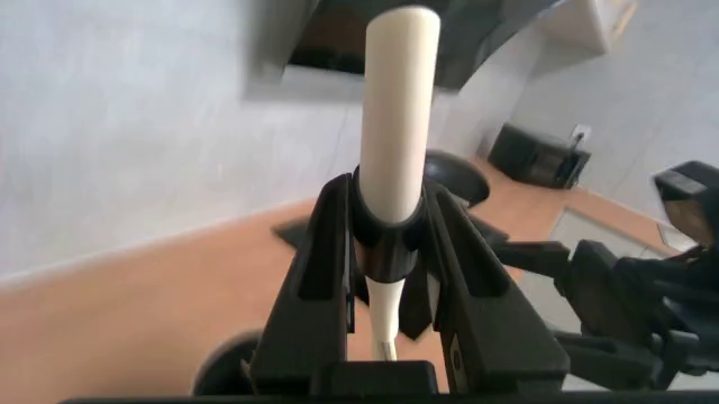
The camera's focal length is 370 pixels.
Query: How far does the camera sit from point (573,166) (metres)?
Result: Estimated at 1.752 m.
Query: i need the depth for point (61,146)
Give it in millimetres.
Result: Roughly 515 mm from the viewpoint.
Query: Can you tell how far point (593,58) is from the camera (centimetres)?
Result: That's 172.4 cm.
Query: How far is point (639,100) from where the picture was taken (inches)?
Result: 65.1 in from the camera.
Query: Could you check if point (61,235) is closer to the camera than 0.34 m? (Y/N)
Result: N
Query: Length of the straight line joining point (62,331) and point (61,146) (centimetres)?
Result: ~26.3 cm
